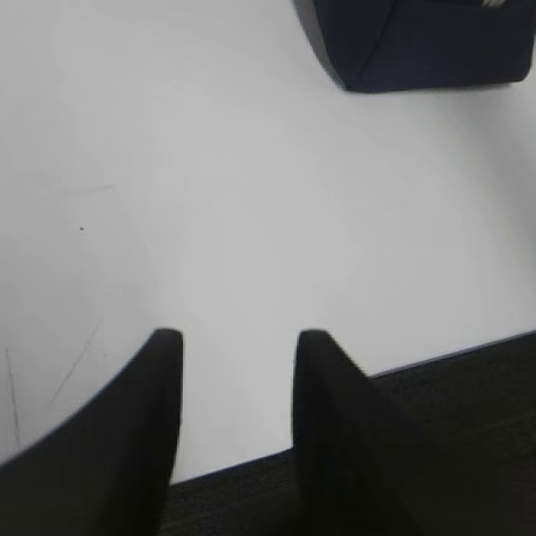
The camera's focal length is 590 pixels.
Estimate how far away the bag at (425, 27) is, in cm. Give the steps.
True size: about 14.4 cm
Endpoints: (321, 27), (535, 27)
Apparent size = 535 - 321 = 214 px
Distance = focal length * true size / apparent size = 590 * 14.4 / 214 = 39.7 cm
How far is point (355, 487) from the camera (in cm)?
7.4
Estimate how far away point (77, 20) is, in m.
0.448
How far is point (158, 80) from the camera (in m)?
0.427
